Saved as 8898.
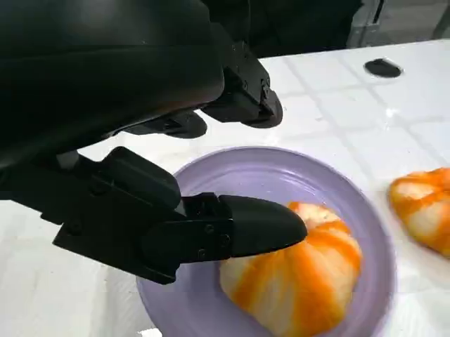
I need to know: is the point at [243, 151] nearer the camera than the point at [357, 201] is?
no
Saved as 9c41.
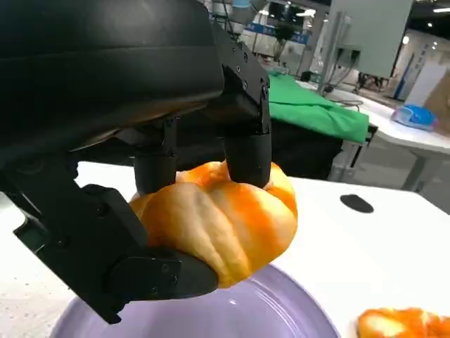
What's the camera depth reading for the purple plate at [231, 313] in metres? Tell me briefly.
I'd estimate 0.236 m.
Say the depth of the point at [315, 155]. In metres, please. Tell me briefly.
I'd say 0.753 m.
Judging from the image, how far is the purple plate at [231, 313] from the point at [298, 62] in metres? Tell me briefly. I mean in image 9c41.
Straight line: 4.108 m.
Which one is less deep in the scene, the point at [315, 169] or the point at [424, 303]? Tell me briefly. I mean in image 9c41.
It's the point at [424, 303].
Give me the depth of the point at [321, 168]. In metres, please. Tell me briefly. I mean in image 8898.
Somewhere near 0.272 m.
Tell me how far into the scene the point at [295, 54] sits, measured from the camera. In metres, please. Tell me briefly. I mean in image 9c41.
It's roughly 3.842 m from the lens.
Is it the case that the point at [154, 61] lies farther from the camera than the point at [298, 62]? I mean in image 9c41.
no
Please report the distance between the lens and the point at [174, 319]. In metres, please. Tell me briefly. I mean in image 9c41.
The depth is 0.221 m.
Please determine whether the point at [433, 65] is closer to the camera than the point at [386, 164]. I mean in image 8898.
no
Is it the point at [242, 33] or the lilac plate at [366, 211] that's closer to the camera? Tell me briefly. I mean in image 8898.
The closer one is the lilac plate at [366, 211].
